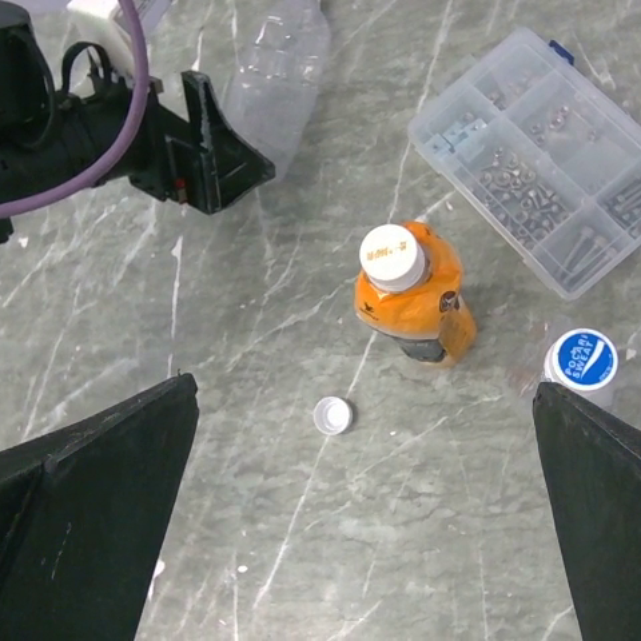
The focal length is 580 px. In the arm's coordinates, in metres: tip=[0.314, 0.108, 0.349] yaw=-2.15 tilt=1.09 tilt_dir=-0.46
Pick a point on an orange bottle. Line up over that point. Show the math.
Orange bottle: at (410, 306)
Where the gripper would land: (472, 424)
Gap right in the image ≈ -0.015 m
Gap up in the image ≈ 0.056 m
Image right, in the arm's axes = (cos(yaw), sin(yaw)) = (cos(-2.15), sin(-2.15)) = (-0.547, -0.837)
Image up, in the arm's axes = (-sin(yaw), cos(yaw)) = (0.837, -0.547)
Move = gap right × image right + gap up × image up = -0.015 × (-0.547, -0.837) + 0.056 × (0.837, -0.547) = (0.055, -0.018) m
New position = tip + move = (0.314, 0.108) + (0.055, -0.018) = (0.369, 0.090) m
Distance to move = √(0.055² + (-0.018)²) = 0.058 m
Lined up to begin with (within 0.02 m)? 0.058 ≥ 0.02, so no
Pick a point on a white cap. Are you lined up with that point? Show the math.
White cap: at (391, 257)
Where the gripper would land: (472, 424)
Gap right in the image ≈ -0.019 m
Gap up in the image ≈ 0.075 m
Image right, in the arm's axes = (cos(yaw), sin(yaw)) = (cos(-2.15), sin(-2.15)) = (-0.547, -0.837)
Image up, in the arm's axes = (-sin(yaw), cos(yaw)) = (0.837, -0.547)
Move = gap right × image right + gap up × image up = -0.019 × (-0.547, -0.837) + 0.075 × (0.837, -0.547) = (0.073, -0.025) m
New position = tip + move = (0.314, 0.108) + (0.073, -0.025) = (0.387, 0.083) m
Distance to move = √(0.073² + (-0.025)²) = 0.077 m
Lined up (within 0.02 m)? 0.077 ≥ 0.02, so no
